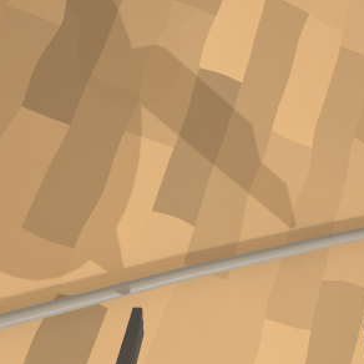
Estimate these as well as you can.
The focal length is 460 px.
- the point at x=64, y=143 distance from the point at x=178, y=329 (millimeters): 79
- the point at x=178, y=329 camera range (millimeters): 163
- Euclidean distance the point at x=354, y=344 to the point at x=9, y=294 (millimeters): 127
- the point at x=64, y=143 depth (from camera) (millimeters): 171
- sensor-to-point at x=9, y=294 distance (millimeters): 158
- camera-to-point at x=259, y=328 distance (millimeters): 167
